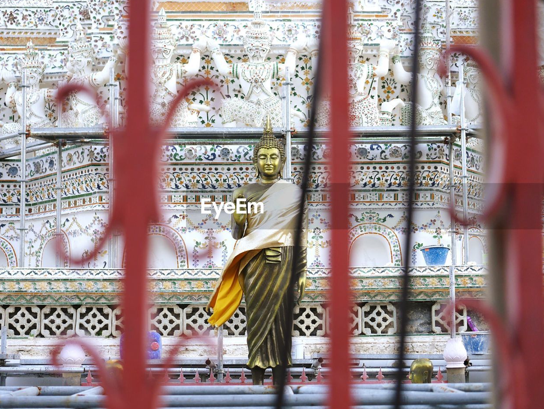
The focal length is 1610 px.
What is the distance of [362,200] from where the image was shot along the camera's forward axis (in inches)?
741

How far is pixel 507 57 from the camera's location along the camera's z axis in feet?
9.40

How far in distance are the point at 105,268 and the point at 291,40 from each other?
19.8 feet

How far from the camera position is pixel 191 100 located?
1927 cm

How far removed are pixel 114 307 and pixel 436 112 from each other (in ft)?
20.6

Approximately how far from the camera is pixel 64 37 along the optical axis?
21404 millimetres

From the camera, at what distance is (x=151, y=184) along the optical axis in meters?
2.55

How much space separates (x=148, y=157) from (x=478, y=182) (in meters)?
18.0

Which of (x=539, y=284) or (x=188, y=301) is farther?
(x=188, y=301)

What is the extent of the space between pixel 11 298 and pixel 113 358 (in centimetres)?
158

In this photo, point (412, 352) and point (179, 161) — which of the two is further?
point (179, 161)

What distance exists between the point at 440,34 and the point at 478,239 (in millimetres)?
2790

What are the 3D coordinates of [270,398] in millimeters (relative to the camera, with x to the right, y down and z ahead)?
(-4, 565, 4683)

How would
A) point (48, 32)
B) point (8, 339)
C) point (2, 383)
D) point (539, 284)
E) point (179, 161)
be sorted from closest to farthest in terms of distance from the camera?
point (539, 284), point (2, 383), point (8, 339), point (179, 161), point (48, 32)

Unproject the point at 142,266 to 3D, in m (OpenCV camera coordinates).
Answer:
(-0.21, 0.10, 2.56)

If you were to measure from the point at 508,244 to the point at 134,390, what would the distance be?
763mm

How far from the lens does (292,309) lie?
2.84 metres

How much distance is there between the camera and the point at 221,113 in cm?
1872

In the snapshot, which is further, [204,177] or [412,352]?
[204,177]

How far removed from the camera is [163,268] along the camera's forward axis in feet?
51.9

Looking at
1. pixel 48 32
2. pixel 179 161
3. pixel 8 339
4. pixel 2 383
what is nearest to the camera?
pixel 2 383

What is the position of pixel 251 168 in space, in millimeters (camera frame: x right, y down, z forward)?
(-244, -414, 18750)

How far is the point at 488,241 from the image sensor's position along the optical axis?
117 inches
